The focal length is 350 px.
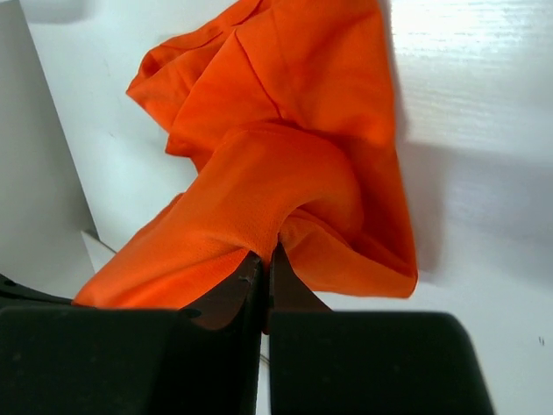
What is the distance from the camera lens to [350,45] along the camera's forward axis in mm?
196

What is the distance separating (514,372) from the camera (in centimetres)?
22.1

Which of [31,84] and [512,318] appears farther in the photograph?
[31,84]

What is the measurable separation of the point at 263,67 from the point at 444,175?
0.428 ft

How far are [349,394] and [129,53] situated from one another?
1.359 feet

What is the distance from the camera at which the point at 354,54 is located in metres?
0.197

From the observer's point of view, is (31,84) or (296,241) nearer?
(296,241)

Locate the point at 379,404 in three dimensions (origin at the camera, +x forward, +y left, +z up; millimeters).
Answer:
(29, -9, -17)

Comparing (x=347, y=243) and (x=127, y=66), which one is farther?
(x=127, y=66)

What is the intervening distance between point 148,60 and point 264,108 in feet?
0.470

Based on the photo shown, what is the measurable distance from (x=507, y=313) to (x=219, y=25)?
27.8cm

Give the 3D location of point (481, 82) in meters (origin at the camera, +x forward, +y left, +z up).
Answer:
(0.171, -0.104, 0.063)

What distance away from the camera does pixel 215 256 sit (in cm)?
16.1

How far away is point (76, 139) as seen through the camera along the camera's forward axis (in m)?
0.558

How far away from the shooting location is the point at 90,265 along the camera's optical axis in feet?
2.503

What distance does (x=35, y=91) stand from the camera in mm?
585

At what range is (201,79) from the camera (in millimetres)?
250

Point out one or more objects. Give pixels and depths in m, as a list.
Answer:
- cloth [284, 163]: 0.179 m
